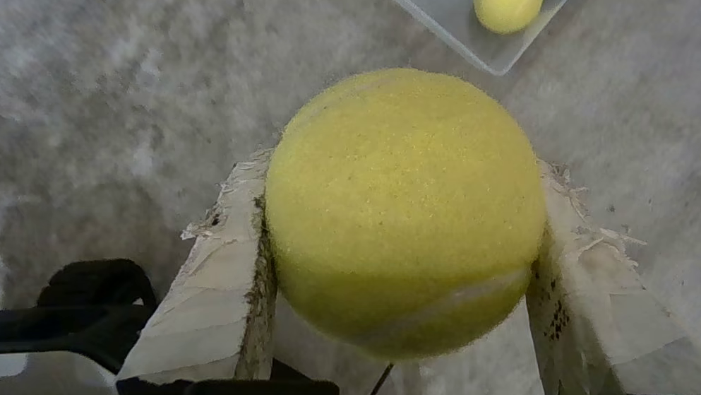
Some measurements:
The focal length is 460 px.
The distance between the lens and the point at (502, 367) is 54.0 cm.
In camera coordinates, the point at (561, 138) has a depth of 49.6 cm.
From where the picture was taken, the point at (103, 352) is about 31.4 cm away.
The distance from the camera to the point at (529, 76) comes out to 49.0 cm.
